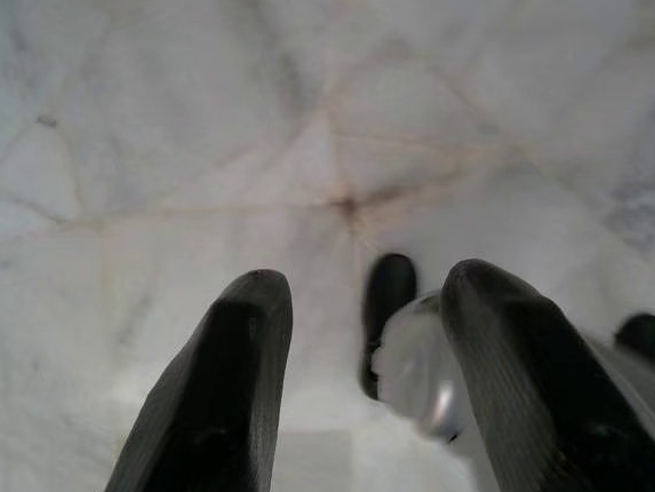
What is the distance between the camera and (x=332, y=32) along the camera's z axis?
656mm

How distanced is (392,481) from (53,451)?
19.52 inches

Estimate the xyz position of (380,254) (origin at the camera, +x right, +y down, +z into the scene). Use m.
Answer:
(0.073, 0.013, 0.644)

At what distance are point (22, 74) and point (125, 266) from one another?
0.324 metres

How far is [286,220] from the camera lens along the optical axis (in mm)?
655

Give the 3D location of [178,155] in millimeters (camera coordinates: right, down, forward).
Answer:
(-211, -129, 665)

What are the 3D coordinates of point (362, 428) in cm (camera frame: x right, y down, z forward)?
(5.0, 25.5, 64.2)

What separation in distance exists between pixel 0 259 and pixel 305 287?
453mm

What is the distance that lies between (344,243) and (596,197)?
350 mm

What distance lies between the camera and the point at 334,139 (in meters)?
0.653

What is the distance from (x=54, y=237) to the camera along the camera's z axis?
2.221ft

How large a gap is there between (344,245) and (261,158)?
170mm

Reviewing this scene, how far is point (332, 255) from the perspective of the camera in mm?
650

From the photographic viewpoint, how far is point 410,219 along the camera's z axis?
2.105 feet

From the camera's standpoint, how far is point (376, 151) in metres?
0.648

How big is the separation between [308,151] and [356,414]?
0.374 metres

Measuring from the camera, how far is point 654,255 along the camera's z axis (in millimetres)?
616

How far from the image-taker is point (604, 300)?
0.619 meters
